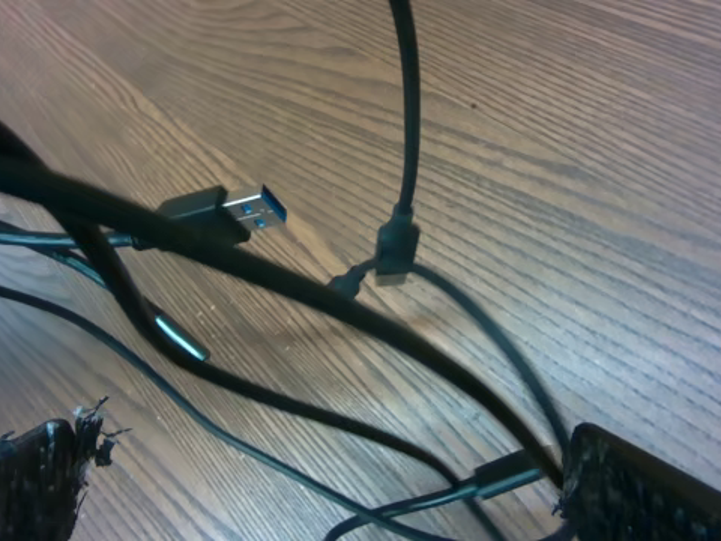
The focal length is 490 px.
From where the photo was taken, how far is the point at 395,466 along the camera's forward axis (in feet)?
0.857

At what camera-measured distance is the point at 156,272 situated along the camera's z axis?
1.150 ft

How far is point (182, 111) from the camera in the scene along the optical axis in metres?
0.391

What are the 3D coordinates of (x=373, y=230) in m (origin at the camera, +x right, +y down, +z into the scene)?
(0.007, -0.025, 0.306)

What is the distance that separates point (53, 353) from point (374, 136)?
293 millimetres

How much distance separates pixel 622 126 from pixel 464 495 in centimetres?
21.5

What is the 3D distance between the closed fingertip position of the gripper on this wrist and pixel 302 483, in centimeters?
20.0

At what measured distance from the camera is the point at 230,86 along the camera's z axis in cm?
38.2

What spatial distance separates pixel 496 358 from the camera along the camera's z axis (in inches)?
10.30

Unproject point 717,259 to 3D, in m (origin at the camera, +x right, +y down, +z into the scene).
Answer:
(0.172, -0.005, 0.244)

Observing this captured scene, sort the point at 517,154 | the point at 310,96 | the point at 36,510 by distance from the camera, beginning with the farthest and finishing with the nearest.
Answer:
the point at 310,96
the point at 517,154
the point at 36,510

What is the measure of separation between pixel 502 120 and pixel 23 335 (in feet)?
1.292

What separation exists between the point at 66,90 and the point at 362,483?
0.448 metres

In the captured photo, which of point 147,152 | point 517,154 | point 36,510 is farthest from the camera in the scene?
point 147,152

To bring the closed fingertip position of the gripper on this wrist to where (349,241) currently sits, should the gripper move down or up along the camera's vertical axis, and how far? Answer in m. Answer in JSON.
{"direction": "up", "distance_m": 0.053}

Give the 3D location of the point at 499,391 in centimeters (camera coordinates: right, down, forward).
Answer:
(7.1, 6.2, 25.6)

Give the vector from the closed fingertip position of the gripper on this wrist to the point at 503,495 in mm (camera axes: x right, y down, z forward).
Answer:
(76, 75, 147)

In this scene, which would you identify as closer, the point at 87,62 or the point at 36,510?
the point at 36,510

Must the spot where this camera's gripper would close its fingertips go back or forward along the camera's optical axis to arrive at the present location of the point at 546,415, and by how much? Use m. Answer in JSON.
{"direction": "forward", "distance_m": 0.152}

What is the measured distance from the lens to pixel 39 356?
364mm

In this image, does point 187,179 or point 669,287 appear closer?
point 669,287

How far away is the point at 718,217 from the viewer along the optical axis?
0.249 metres

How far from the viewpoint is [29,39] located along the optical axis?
0.500 meters

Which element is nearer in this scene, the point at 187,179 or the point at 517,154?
the point at 517,154

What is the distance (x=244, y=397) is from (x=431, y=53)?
0.257 meters

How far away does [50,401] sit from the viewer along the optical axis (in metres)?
0.348

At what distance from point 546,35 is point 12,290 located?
1.480 feet
